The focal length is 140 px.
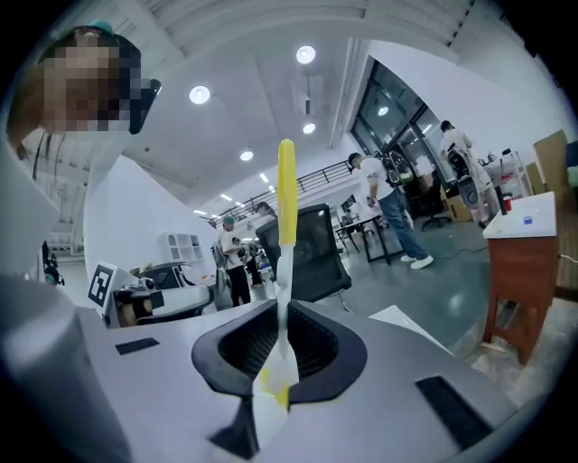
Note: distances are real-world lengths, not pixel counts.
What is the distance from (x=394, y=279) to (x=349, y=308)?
2.100 feet

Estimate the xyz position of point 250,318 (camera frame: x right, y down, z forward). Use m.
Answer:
(-0.023, 0.052, 0.074)

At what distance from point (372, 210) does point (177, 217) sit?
3.877 m

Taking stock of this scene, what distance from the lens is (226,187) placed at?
5.939 m

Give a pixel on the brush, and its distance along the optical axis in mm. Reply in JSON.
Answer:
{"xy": [284, 199], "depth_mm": 103}

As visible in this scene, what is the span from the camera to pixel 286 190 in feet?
0.337

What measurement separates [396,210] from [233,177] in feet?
20.952

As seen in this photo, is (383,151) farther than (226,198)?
No

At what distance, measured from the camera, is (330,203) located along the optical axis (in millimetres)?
5980

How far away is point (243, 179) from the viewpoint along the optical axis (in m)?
6.044

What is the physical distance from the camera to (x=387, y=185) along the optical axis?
132.6 cm

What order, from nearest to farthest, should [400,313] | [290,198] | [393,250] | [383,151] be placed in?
[290,198], [400,313], [393,250], [383,151]

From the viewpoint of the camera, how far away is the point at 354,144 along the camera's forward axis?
4761 millimetres

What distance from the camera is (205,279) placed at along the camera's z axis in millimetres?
2634

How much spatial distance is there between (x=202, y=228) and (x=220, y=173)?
3197 millimetres

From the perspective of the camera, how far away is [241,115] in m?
3.528

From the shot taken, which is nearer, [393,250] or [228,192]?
[393,250]

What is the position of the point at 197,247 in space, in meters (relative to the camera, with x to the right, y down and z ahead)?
(-2.139, 0.340, 2.882)
